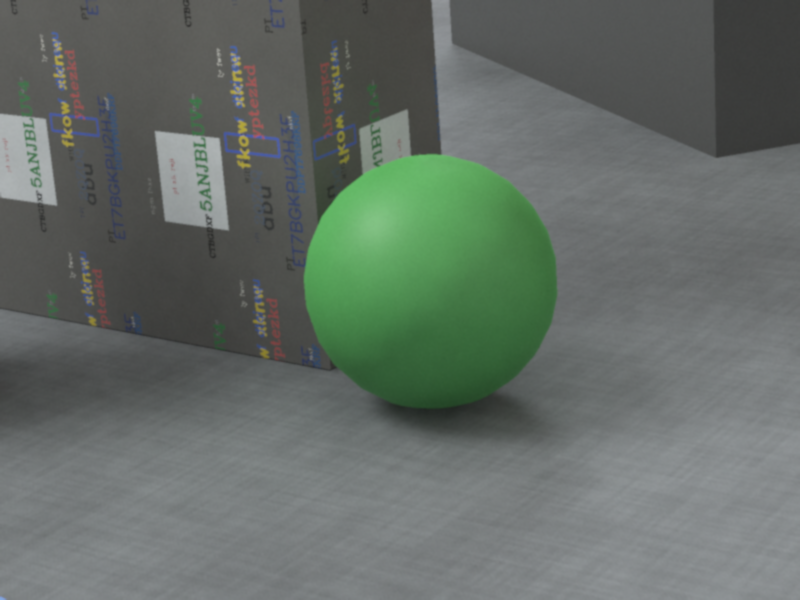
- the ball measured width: 6.5 cm
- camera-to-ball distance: 48.7 cm
